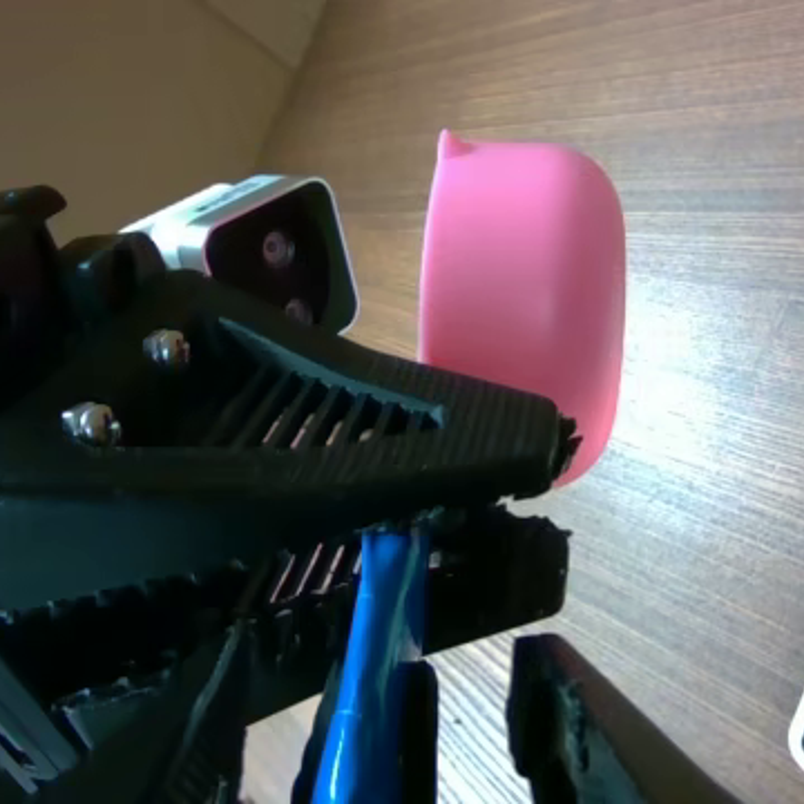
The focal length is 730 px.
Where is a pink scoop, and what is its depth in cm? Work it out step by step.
Location: (523, 242)
Endpoints: (421, 301), (621, 317)
Span in pixels = sqrt((621 - 421)^2 + (317 - 301)^2) = 201 px
Real span ≈ 3.4 cm
Depth = focal length * real span / span in pixels = 730 * 3.4 / 201 = 12.3 cm
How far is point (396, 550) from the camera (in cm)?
9.3
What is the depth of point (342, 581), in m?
0.113
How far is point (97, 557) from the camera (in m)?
0.092
